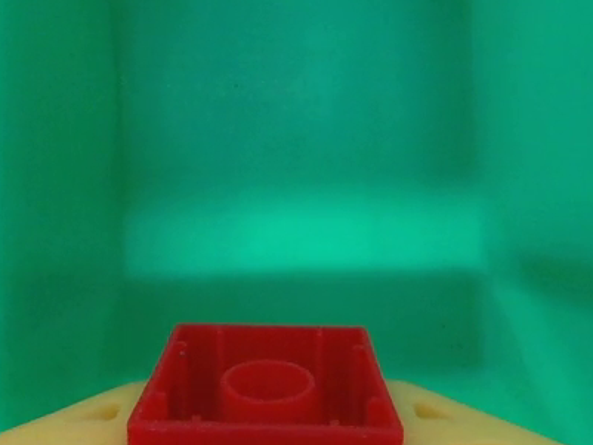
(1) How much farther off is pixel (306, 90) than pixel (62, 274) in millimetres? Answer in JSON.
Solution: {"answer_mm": 48}
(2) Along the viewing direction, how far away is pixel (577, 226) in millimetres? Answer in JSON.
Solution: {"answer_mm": 118}
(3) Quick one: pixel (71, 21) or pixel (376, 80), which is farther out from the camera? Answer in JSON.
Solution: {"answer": "pixel (376, 80)"}
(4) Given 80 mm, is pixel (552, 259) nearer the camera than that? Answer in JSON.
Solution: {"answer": false}
